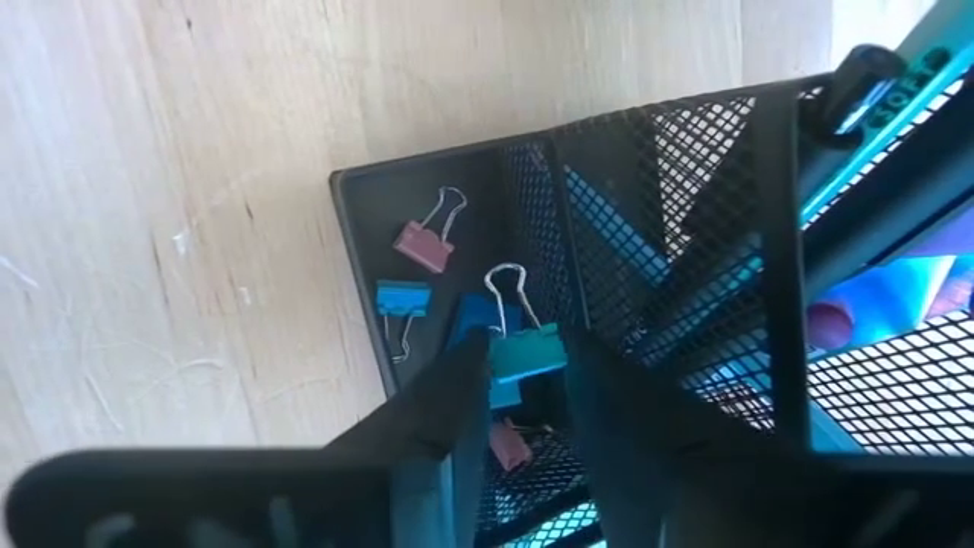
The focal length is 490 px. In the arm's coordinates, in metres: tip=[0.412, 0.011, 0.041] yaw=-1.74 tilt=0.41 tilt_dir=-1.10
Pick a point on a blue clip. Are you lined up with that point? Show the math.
Blue clip: at (399, 299)
Where the gripper would land: (473, 317)
Offset right in the image ≈ -0.023 m
Offset up in the image ≈ 0.007 m
Image right, in the arm's axes = (cos(yaw), sin(yaw)) = (cos(-1.74), sin(-1.74)) = (-0.168, -0.986)
Image up, in the arm's axes = (-sin(yaw), cos(yaw)) = (0.986, -0.168)
Move = offset right × image right + offset up × image up = -0.023 × (-0.168, -0.986) + 0.007 × (0.986, -0.168) = (0.011, 0.022) m
Target = tip + move = (0.412, 0.011) + (0.011, 0.022) = (0.423, 0.033) m
Length of the move = √(0.011² + 0.022²) = 0.025 m
Lined up (within 0.02 m)? 0.025 ≥ 0.02, so no
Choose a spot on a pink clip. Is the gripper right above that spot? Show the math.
Pink clip: at (426, 241)
Where the gripper would land: (473, 317)
Offset right in the image ≈ -0.014 m
Offset up in the image ≈ 0.024 m
Image right, in the arm's axes = (cos(yaw), sin(yaw)) = (cos(-1.74), sin(-1.74)) = (-0.168, -0.986)
Image up, in the arm's axes = (-sin(yaw), cos(yaw)) = (0.986, -0.168)
Move = offset right × image right + offset up × image up = -0.014 × (-0.168, -0.986) + 0.024 × (0.986, -0.168) = (0.026, 0.010) m
Target = tip + move = (0.412, 0.011) + (0.026, 0.010) = (0.438, 0.021) m
Length of the move = √(0.026² + 0.010²) = 0.028 m
Lined up (within 0.02 m)? 0.028 ≥ 0.02, so no
